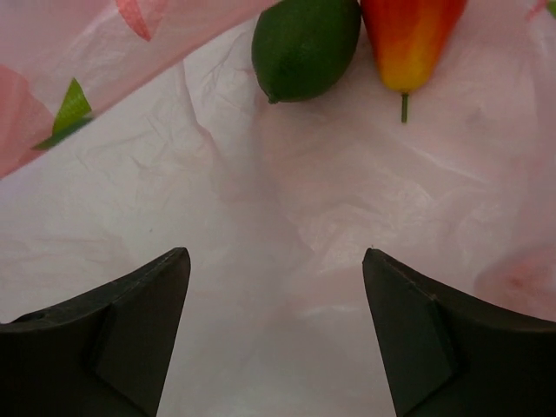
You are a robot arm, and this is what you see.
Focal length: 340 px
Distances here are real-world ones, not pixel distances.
(1) What's the straight distance from the spot at (218, 395) over to the spot at (397, 188)?
Solution: ~18.8 centimetres
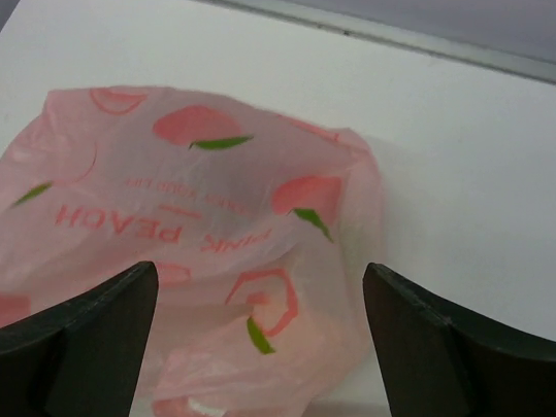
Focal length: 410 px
(2) What's the straight distance from the spot at (395, 310) over to the spot at (453, 287)?
Solution: ~29.1 centimetres
